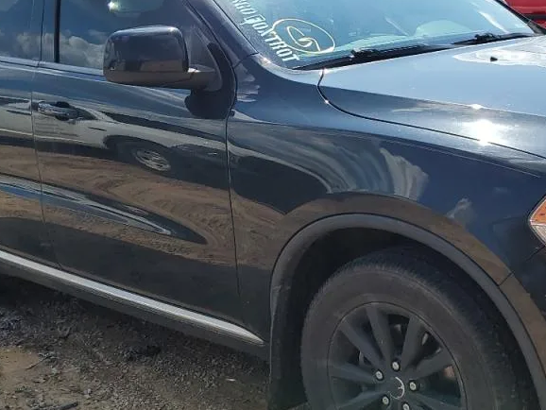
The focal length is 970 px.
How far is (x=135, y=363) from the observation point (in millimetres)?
4485

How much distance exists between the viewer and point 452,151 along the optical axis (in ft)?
8.71

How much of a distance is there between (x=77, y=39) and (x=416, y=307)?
1.96m

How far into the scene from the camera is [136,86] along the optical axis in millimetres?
3557

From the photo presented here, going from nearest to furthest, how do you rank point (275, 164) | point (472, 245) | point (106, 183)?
point (472, 245) < point (275, 164) < point (106, 183)

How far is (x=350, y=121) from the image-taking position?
294cm

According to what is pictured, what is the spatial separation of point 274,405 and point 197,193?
0.78 m

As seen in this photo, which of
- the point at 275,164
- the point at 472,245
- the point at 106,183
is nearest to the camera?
the point at 472,245

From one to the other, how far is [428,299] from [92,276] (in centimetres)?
179

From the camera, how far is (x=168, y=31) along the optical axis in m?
3.22

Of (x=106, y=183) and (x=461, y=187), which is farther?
(x=106, y=183)

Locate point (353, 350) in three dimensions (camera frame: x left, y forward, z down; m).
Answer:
(-0.26, 3.05, 0.46)

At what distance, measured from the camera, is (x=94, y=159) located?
382cm

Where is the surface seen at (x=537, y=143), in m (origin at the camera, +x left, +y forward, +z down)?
(-0.71, 2.57, -0.17)

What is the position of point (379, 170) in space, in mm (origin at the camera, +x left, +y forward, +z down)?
(-309, 2801, -100)

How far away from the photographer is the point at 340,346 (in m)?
3.07

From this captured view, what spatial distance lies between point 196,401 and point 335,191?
150cm

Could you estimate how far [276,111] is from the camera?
315cm

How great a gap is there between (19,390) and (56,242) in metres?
0.69

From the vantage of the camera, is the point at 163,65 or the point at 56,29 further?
the point at 56,29

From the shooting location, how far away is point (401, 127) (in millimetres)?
2807

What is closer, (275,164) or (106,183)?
(275,164)

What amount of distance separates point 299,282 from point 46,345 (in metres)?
2.04
